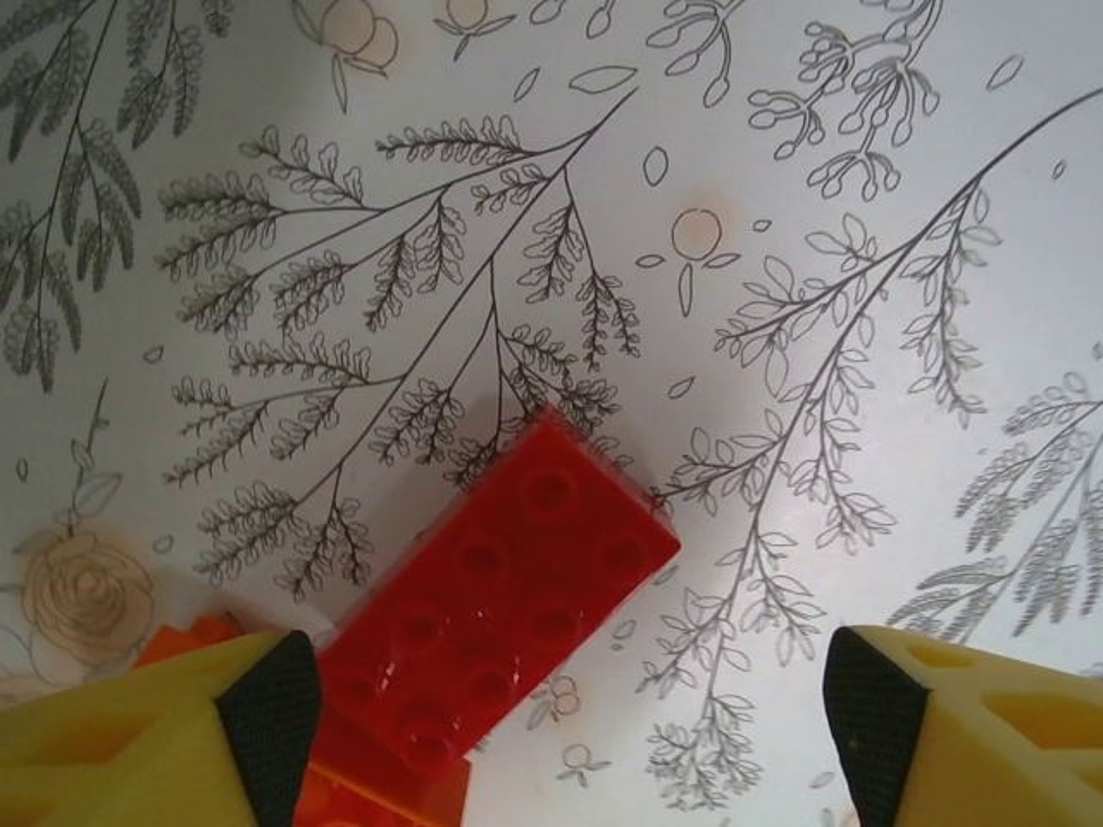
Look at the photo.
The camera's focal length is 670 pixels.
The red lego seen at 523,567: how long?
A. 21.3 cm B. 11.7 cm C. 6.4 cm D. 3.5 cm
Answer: C
